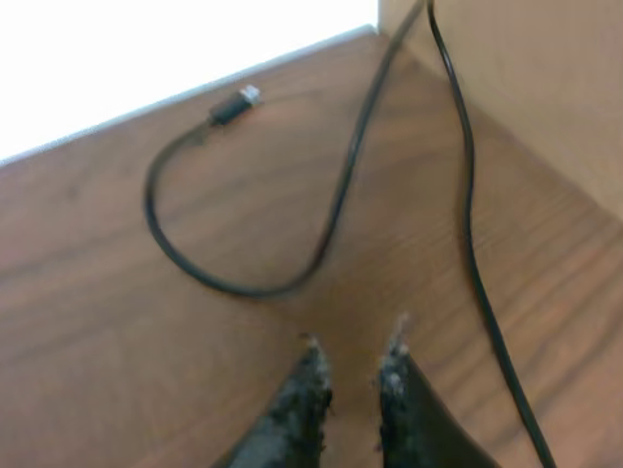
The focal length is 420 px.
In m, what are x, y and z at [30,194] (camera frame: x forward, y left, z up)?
(0.286, 0.182, 0.026)

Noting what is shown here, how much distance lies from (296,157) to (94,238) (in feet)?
0.442

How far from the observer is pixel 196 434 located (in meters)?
0.193

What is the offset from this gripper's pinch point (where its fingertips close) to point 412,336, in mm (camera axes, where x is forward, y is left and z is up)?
(117, -44, -17)

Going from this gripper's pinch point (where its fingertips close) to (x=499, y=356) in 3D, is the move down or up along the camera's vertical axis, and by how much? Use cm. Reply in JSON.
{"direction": "down", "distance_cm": 2.6}

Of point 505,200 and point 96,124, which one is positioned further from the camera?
point 96,124

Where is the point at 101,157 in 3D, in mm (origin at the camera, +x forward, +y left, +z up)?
(302, 144, 53)

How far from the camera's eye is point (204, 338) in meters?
0.219

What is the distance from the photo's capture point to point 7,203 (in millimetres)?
283

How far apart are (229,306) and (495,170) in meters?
0.189

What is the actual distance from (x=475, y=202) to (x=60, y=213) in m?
0.261

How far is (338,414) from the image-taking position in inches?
7.59

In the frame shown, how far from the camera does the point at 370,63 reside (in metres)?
0.350

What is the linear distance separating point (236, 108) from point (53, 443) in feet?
0.760

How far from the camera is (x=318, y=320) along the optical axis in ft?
0.722

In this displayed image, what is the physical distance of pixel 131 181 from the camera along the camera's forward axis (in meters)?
0.287

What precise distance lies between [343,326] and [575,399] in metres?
0.115

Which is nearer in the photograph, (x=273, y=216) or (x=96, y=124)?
(x=273, y=216)

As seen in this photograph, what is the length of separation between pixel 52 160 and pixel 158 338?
0.166 metres

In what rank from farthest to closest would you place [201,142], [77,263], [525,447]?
1. [201,142]
2. [77,263]
3. [525,447]

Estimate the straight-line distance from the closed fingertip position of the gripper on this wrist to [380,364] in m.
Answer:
0.117

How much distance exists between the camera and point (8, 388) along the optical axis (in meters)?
0.212

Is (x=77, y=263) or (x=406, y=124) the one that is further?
(x=406, y=124)

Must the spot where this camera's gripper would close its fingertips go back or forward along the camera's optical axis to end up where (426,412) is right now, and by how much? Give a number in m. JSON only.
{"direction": "back", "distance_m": 0.032}

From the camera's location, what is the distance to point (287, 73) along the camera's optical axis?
34.8cm

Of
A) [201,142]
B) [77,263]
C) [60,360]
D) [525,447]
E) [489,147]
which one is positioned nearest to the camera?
[525,447]

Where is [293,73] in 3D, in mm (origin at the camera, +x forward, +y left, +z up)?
(347, 14, 132)
